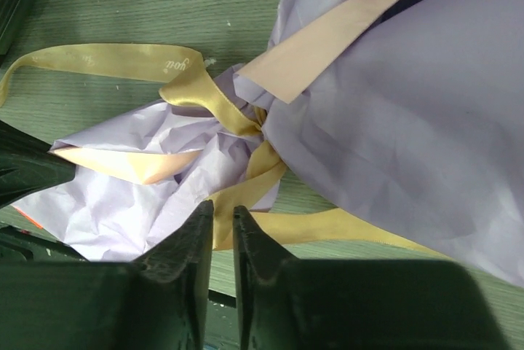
Q1. Say the tan ribbon at x=130, y=61 is blown rightward. Does it drift toward the edge or the middle of the image?
A1. the middle

Q2. Sliding the lilac paper at x=402, y=135 straight sideways out of the frame, which way is the longer trip, right or left?
A2. left

